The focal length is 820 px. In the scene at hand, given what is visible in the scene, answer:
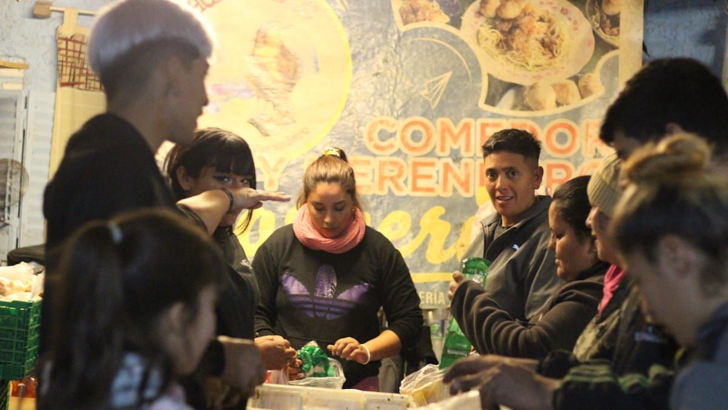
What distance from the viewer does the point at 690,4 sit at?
16.4 ft

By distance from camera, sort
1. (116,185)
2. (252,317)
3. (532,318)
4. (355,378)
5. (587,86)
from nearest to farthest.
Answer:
(116,185)
(252,317)
(532,318)
(355,378)
(587,86)

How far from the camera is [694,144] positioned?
4.89 ft

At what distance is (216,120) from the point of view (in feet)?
16.0

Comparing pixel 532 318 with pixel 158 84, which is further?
pixel 532 318

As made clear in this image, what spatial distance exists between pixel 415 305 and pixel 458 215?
1.30 metres

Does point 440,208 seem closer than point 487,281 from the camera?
No

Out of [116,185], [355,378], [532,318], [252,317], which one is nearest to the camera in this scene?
[116,185]

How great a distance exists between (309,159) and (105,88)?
3095 millimetres

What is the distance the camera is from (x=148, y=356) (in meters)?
1.34

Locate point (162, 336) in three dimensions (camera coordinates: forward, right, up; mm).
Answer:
(1372, -336, -219)

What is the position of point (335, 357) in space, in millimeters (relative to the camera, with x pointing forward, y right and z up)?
(3516, -121, -652)

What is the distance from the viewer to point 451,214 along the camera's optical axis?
494 centimetres

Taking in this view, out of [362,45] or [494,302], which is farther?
[362,45]

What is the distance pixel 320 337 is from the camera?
3.59 m

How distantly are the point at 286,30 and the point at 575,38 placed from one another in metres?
1.73

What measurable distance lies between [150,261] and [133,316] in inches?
3.7

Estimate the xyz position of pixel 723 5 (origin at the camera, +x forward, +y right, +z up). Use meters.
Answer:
(4.86, 2.12, 1.18)

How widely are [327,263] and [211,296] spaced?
2262mm

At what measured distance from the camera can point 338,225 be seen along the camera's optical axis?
3.69 meters

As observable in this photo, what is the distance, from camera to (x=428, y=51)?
4.96m

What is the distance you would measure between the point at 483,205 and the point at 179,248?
3613 mm

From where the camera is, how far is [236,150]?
2766mm
